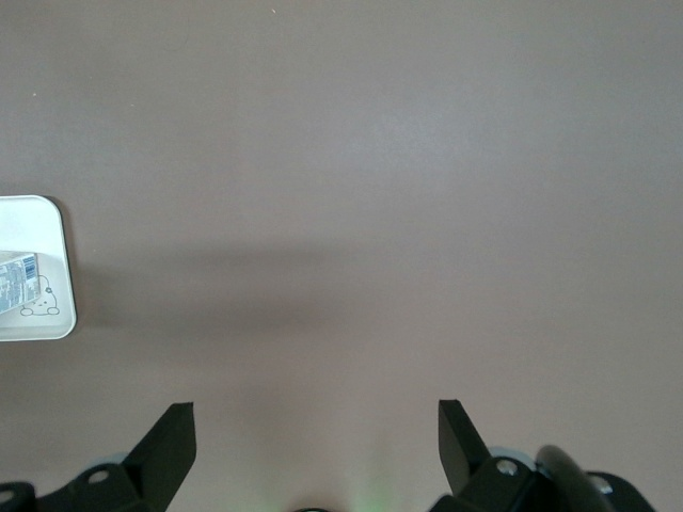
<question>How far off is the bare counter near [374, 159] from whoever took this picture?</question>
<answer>Approximately 591 millimetres.</answer>
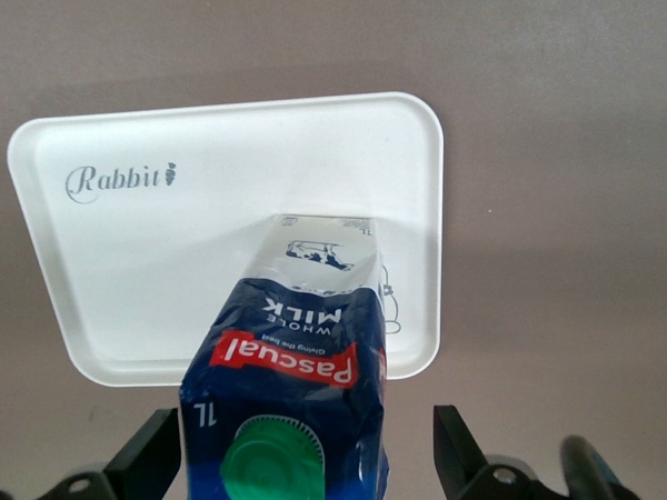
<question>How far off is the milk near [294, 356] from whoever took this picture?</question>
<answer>Approximately 146 millimetres.</answer>
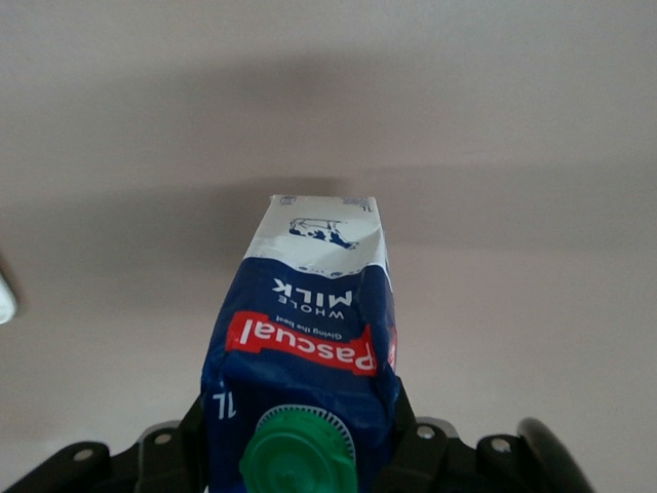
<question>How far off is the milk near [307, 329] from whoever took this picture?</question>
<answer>Approximately 140 millimetres.</answer>
